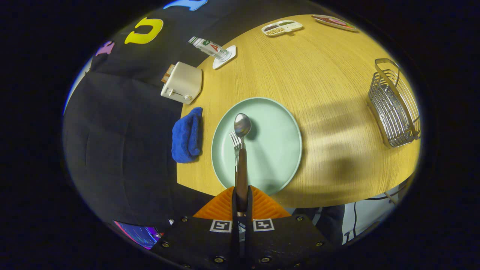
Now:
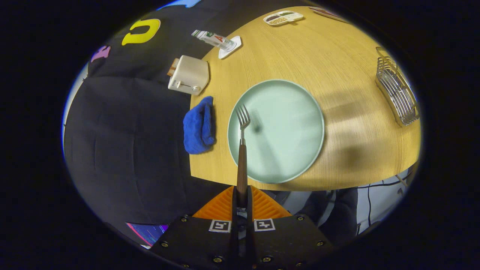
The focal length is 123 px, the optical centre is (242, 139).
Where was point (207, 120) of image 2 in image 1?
[194, 132]
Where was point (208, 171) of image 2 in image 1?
[193, 180]
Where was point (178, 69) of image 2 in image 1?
[172, 76]
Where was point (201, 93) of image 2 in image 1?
[192, 103]
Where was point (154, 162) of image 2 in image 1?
[142, 167]
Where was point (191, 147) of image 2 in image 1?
[178, 156]
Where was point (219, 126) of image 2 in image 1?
[205, 137]
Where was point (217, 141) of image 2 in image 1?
[202, 153]
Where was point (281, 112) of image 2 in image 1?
[263, 129]
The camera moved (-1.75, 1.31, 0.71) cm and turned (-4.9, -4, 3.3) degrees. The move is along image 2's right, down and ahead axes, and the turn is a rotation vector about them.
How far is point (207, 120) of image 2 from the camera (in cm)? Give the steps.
In image 1: (194, 132)
Lens distortion: small
With the camera's turn undone = (194, 132) rotated by (4.9, 4, -3.3) degrees = (203, 124)
Parallax in x = 203 - 207 = -4 px, too small to triangulate
Depth by eye: about 33.7 cm
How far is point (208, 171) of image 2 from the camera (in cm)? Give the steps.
In image 1: (193, 180)
Lens distortion: too large to triangulate
Depth by eye: about 39.4 cm
